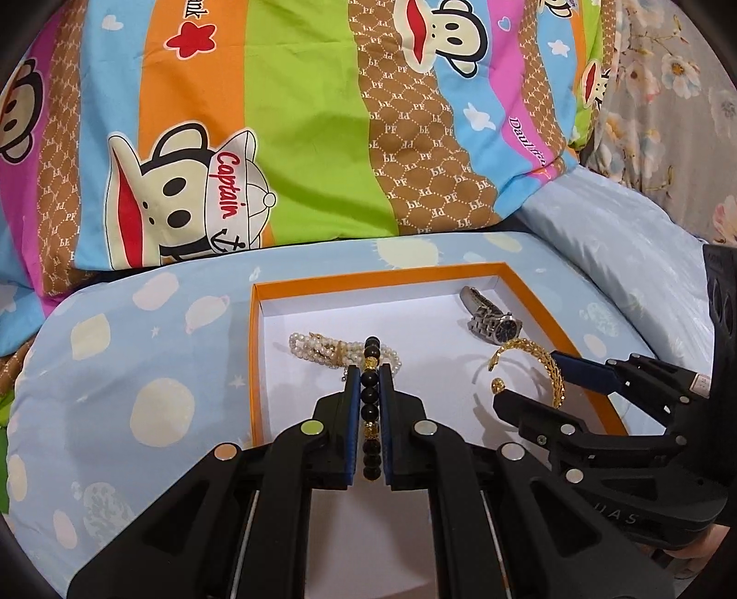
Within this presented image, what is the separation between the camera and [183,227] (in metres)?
0.239

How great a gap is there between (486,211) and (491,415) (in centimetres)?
25.7

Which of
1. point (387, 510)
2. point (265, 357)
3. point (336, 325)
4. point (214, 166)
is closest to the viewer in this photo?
point (387, 510)

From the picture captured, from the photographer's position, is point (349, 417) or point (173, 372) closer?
point (349, 417)

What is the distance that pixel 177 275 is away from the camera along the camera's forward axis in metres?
0.213

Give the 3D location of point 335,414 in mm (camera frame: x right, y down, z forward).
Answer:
(-11, 38, 89)

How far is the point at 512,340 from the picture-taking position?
194 millimetres

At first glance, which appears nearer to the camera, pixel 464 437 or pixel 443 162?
pixel 464 437

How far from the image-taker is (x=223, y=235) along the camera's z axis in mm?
260

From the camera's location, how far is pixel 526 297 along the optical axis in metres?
0.206

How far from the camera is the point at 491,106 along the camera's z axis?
1.237ft

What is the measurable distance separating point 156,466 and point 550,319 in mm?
281

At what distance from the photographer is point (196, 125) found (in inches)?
9.05

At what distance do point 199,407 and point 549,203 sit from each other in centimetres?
47.0

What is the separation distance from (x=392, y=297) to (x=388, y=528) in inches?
6.27

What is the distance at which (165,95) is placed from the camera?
0.191m

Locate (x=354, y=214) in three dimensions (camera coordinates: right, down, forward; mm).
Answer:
(-16, -98, 317)

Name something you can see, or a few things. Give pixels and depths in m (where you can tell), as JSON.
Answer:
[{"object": "pearl bracelet", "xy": [323, 349]}, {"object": "orange-rimmed white tray", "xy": [369, 280], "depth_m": 0.202}, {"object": "pale blue pillow", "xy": [622, 240]}, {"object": "striped cartoon-monkey sheet", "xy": [298, 115], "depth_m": 0.268}, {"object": "silver watch", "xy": [494, 318], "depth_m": 0.196}, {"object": "black bead bracelet", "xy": [371, 404]}]
